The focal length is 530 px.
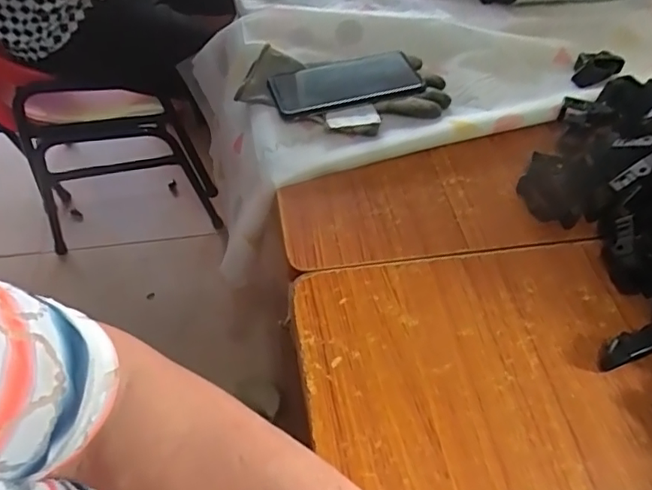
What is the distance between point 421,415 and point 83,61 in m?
0.774

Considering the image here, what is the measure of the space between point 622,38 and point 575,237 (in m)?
0.330

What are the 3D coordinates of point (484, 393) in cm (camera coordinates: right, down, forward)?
(11.7, 10.9, 39.1)

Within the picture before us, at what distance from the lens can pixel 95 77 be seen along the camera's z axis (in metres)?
0.861

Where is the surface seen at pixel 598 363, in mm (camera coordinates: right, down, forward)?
(208, 90, 405)

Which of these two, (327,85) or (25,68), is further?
(25,68)

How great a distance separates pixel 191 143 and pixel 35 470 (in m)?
0.869

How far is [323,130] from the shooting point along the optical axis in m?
0.545

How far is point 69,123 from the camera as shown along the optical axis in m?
0.959

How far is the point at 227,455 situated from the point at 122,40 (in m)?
0.750

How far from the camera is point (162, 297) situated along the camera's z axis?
110.0 centimetres

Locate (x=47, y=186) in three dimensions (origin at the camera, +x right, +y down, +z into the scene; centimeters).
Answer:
(-54.8, -11.6, 104.6)

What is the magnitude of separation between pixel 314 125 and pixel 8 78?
611mm

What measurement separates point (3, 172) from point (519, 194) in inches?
43.06

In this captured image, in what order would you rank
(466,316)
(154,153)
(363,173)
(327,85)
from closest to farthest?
(466,316) → (363,173) → (327,85) → (154,153)

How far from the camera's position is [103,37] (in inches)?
32.72

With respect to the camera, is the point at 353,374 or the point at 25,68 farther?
the point at 25,68

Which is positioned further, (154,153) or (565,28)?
(154,153)

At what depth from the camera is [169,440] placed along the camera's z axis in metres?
0.290

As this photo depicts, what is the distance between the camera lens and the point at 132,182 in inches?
48.36

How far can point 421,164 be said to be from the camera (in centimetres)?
52.3

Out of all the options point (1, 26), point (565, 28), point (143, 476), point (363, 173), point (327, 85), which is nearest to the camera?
point (143, 476)

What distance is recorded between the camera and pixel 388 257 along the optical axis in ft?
1.520
